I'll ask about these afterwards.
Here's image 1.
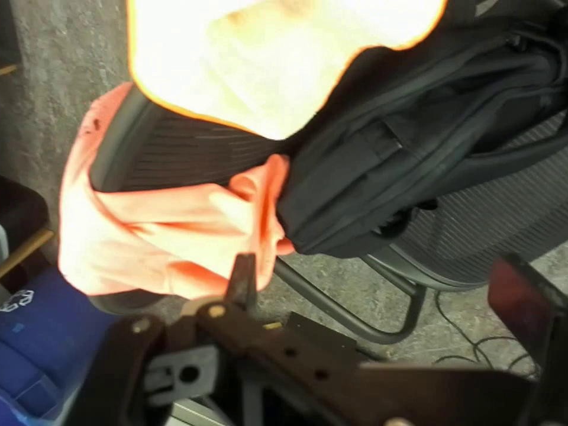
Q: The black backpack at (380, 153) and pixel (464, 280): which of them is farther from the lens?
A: Pixel (464, 280)
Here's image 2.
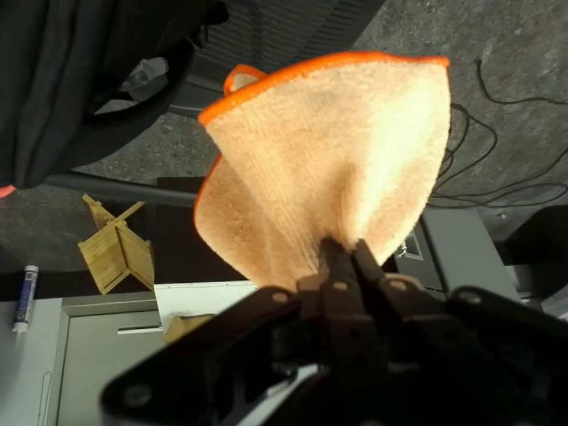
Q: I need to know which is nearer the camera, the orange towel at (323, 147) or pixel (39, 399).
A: The orange towel at (323, 147)
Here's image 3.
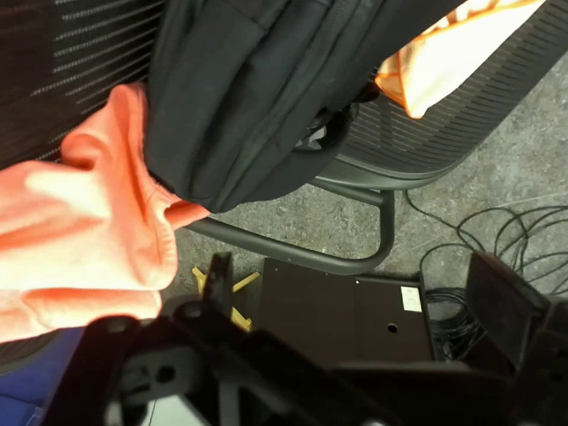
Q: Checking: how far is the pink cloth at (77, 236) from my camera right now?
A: 24.2 centimeters
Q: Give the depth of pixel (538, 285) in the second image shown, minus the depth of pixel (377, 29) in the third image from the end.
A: 179.3 centimeters
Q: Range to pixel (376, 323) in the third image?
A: 148.5 centimeters
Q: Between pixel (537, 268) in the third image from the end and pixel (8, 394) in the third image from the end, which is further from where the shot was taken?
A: Pixel (8, 394) in the third image from the end
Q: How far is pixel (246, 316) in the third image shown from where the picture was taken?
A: 173.2 centimeters
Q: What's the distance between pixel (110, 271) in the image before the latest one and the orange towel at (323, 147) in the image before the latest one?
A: 195.4 centimeters
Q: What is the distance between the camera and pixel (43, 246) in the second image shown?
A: 191.3 centimeters
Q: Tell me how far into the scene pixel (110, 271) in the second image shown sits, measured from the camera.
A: 191.0 centimeters
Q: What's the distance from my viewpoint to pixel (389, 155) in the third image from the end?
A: 37.1 centimeters
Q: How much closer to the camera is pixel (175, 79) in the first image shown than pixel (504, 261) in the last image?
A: 125.5 centimeters
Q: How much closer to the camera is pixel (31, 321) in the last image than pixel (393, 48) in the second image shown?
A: 95.0 centimeters
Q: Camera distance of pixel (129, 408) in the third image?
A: 9.3 centimeters
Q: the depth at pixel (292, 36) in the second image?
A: 69.1 centimeters
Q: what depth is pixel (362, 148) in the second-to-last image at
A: 14.9 centimeters
